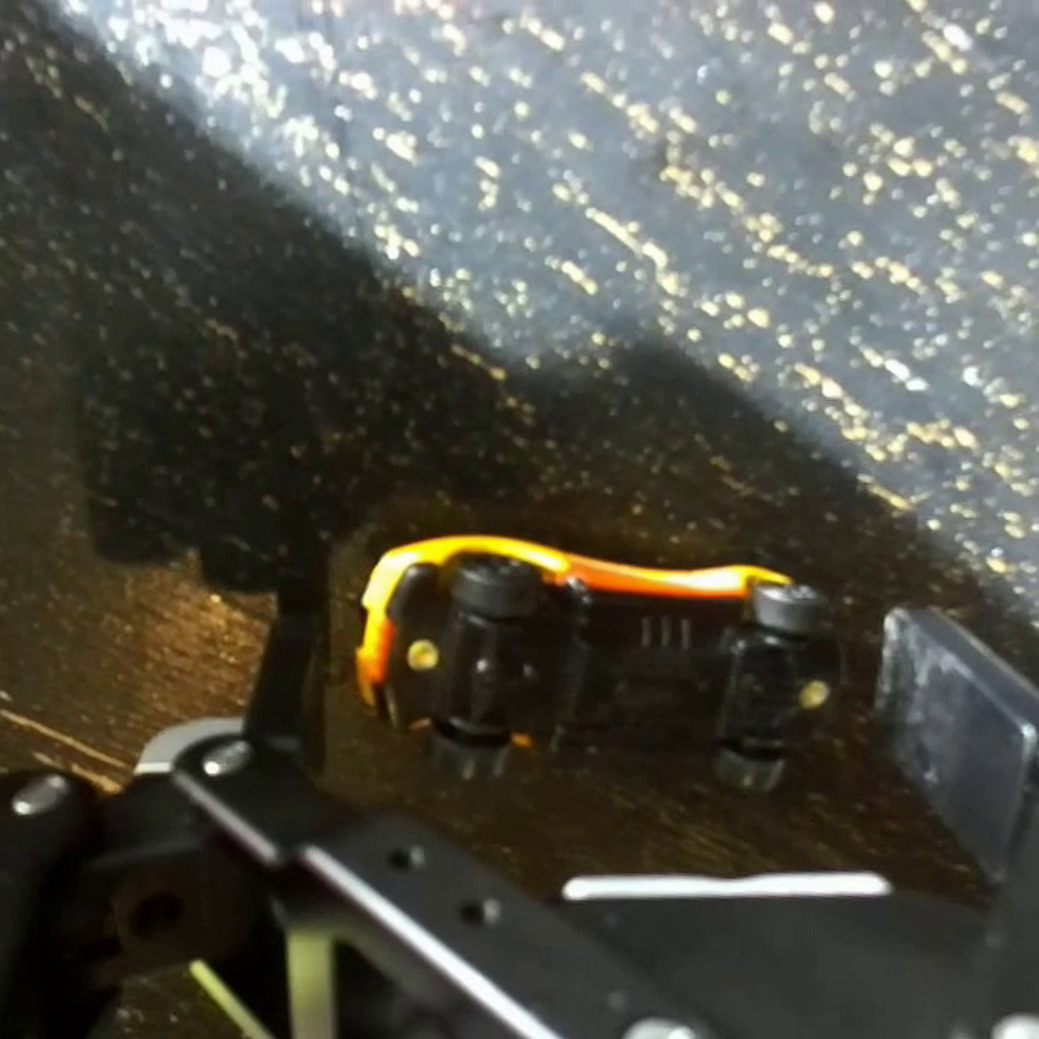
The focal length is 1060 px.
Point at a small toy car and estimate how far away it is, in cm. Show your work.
Pixel: (538, 647)
Opposite edges: (358, 650), (840, 672)
Apparent span = √((840 - 358)² + (672 - 650)²) = 483 px
Actual span ≈ 7.2 cm
Distance from the camera = focal length × actual span / apparent span = 1060 × 7.2 / 483 = 15.8 cm
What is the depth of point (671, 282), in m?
0.147
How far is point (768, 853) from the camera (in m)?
0.192
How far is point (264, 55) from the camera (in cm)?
13.0
